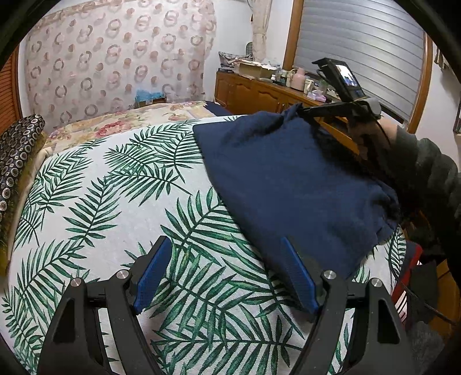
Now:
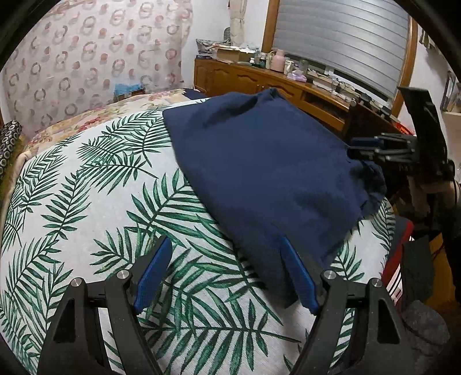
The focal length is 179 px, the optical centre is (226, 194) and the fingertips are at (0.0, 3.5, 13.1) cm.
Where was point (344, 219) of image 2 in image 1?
[361, 244]
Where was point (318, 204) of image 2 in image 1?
[339, 228]
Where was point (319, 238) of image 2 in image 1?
[340, 262]
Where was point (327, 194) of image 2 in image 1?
[348, 218]
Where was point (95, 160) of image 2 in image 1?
[124, 168]
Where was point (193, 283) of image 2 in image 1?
[227, 300]
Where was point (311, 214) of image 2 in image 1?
[333, 237]
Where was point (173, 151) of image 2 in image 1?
[205, 168]
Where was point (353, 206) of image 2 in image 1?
[370, 232]
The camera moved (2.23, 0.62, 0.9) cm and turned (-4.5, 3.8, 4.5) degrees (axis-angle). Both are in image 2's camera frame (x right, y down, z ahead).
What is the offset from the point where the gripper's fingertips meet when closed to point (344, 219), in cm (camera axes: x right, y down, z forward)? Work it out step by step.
Same point in image 1: (361, 244)
Lens distortion: too large to triangulate
Depth ~ 14.6 cm
Right of the camera ~ 11.6 cm
Down from the camera ~ 2.5 cm
Offset = (right, down, depth) - fingertips = (11.6, 2.5, 14.6) - (0.0, 3.5, 13.1) = (11.6, -1.0, 1.5) cm
Would closing now pinch that exact spot? no
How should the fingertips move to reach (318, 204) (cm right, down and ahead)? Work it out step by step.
Same point in image 1: (339, 228)
Lens distortion: too large to triangulate
Depth ~ 15.1 cm
Right of the camera ~ 8.6 cm
Down from the camera ~ 1.0 cm
Offset = (right, down, depth) - fingertips = (8.6, 1.0, 15.1) - (0.0, 3.5, 13.1) = (8.6, -2.5, 2.0) cm
Would closing now pinch that exact spot? no
